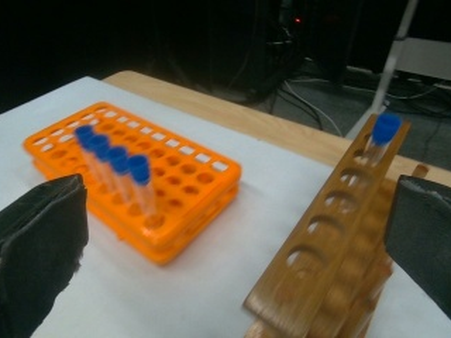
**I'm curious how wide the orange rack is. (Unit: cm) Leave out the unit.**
12.5

